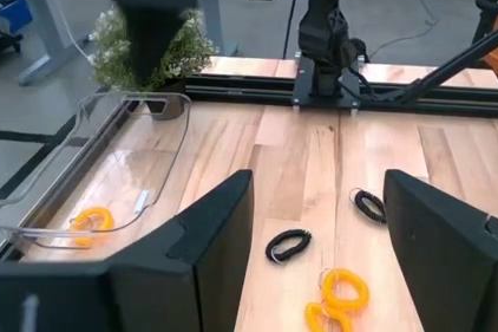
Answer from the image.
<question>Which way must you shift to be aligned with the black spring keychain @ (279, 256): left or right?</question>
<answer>Left</answer>
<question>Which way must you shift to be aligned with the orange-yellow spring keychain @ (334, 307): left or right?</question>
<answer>Right</answer>
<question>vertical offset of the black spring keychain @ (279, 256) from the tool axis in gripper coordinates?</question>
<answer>Down by 0.258 m</answer>
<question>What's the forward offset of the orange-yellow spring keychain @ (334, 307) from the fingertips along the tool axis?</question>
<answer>Approximately 0.224 m</answer>
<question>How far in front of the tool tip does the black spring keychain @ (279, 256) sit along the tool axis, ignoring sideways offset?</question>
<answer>Approximately 0.286 m</answer>
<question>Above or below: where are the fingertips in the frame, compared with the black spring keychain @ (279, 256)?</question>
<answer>Above</answer>
